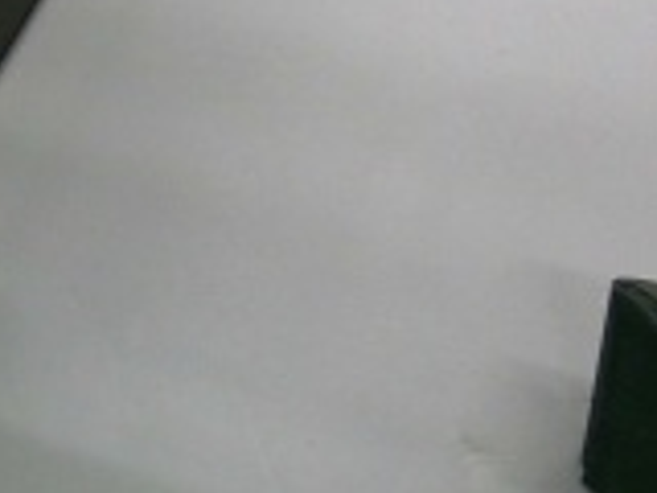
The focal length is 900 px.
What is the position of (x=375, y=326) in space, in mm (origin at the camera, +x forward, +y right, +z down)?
(155, 7, 14)

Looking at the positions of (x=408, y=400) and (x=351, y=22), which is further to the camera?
(x=351, y=22)

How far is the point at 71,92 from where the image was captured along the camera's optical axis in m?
0.176

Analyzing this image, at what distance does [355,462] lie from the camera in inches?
5.61

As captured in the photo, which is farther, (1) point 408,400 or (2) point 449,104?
(2) point 449,104

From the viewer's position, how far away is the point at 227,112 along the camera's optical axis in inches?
6.93

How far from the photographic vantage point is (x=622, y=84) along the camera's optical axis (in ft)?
0.616

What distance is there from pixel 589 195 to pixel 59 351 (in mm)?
99

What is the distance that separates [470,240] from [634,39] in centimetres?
6.1

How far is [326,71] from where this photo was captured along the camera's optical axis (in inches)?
7.23

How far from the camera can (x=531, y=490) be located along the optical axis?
14.3 cm

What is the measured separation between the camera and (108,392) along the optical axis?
14.4cm

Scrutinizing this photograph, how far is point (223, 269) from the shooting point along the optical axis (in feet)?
0.518

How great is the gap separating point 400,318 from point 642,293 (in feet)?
0.191

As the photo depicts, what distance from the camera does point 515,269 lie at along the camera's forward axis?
164mm

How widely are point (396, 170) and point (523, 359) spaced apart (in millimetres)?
42

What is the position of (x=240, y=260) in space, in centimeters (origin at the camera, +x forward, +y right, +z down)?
(15.9, -1.6, 0.3)

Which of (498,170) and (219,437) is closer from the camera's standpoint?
(219,437)

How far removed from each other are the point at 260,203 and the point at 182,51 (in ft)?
0.134

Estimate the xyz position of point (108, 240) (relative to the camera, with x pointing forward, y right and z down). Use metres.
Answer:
(0.159, -0.040, -0.001)

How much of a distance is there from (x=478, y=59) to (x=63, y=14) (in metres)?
0.087
